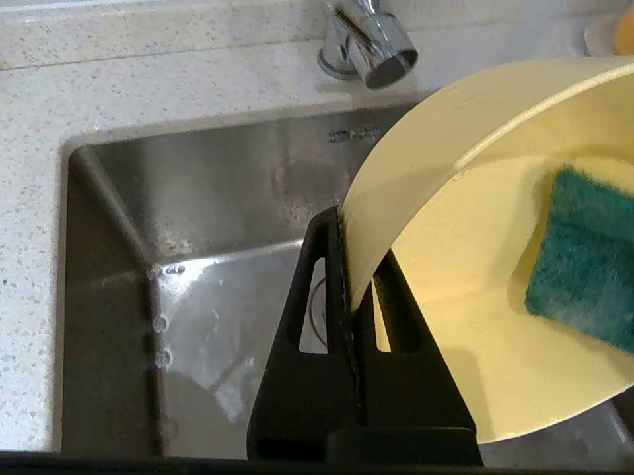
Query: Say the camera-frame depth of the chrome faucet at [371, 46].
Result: 34.3 centimetres from the camera.
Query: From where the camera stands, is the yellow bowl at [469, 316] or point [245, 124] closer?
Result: The yellow bowl at [469, 316].
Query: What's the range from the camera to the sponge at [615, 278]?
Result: Looks like 14.1 centimetres.
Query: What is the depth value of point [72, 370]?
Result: 27.9 centimetres from the camera.
